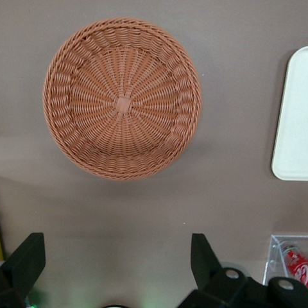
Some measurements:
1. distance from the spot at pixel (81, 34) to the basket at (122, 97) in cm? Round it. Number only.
13
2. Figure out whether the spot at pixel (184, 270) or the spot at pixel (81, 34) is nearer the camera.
spot at pixel (81, 34)
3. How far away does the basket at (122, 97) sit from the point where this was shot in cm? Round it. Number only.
49
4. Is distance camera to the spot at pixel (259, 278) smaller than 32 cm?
No
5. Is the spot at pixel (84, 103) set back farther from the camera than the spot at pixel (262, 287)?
Yes
